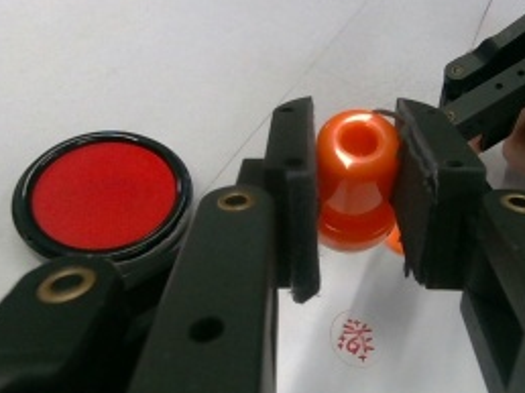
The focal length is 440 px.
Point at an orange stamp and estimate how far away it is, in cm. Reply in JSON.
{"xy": [357, 180], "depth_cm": 9.4}
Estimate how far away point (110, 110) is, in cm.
22.7
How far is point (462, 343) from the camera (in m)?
0.194
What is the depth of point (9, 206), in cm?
18.3
